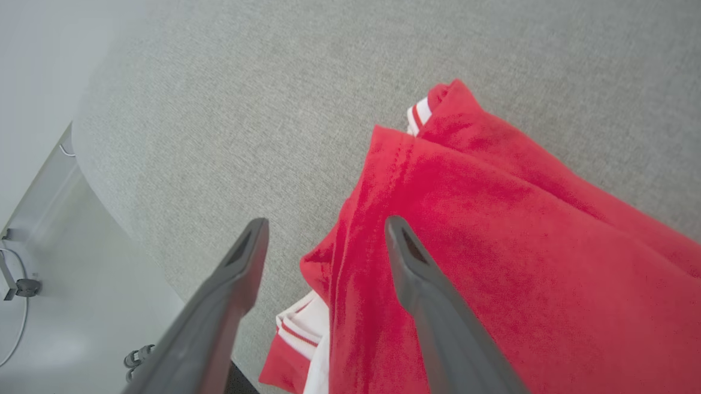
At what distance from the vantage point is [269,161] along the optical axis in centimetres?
19.7

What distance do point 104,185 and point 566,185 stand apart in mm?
367

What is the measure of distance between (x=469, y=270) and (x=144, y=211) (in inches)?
10.18

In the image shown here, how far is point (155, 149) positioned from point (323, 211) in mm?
175

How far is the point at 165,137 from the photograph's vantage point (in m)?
0.243

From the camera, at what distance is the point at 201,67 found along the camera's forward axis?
0.240m

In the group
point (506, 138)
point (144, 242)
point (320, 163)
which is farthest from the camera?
point (144, 242)

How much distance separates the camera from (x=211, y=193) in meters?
0.214

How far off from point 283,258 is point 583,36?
204mm

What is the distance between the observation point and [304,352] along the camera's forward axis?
0.155m

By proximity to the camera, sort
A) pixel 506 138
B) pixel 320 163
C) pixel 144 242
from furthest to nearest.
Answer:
pixel 144 242 → pixel 320 163 → pixel 506 138

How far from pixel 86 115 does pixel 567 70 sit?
16.89 inches

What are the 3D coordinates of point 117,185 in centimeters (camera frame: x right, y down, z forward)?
(-22.0, -1.1, 26.5)

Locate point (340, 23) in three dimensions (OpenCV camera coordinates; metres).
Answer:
(-0.007, -0.120, 0.201)

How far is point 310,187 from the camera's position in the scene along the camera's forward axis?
0.601 feet

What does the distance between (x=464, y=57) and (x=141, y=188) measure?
0.886 ft

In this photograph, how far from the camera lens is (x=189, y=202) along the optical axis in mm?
222

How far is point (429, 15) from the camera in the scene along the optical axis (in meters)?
0.182

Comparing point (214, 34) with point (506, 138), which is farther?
point (214, 34)

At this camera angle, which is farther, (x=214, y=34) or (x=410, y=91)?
(x=214, y=34)

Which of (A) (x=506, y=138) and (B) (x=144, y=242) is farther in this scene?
(B) (x=144, y=242)

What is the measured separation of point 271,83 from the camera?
0.684 feet

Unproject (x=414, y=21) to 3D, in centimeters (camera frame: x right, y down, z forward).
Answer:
(4.0, -11.1, 18.5)
